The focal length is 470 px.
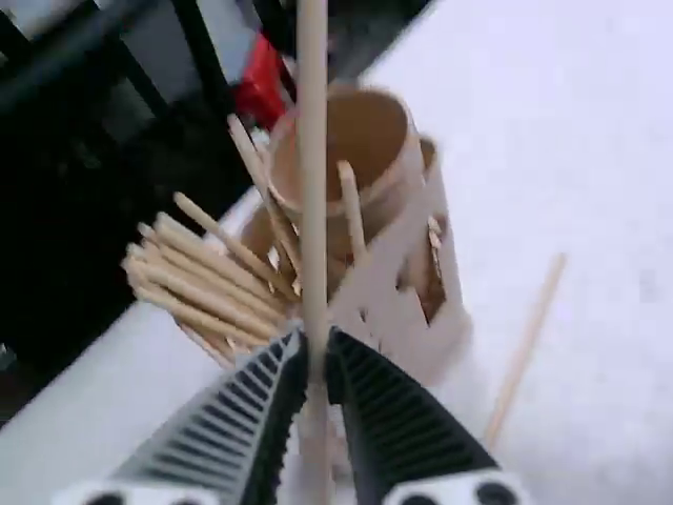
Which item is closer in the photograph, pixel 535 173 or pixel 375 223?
pixel 375 223

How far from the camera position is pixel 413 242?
0.242 meters

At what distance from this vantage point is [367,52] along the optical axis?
2098 mm

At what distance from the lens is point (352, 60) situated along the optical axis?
2.103m

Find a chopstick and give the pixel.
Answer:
[311,158]

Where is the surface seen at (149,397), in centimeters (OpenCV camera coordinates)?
(-15.9, 12.2, 40.5)

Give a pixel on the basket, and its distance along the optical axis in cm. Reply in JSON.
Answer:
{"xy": [405, 304], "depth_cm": 25.4}

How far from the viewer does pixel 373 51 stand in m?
2.086

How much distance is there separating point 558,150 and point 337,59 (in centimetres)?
191.4

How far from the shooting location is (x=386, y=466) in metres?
0.086

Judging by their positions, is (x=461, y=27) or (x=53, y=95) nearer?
(x=53, y=95)

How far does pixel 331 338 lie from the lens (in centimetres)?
13.0

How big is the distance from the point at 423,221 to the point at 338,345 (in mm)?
131

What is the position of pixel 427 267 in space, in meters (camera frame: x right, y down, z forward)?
(0.052, 0.008, 0.272)

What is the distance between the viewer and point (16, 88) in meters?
0.416

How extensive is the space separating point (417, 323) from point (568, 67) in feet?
1.168

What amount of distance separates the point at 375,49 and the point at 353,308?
2.091 metres

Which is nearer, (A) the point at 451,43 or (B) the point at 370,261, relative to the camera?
(B) the point at 370,261

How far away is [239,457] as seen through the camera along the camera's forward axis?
8.6 cm
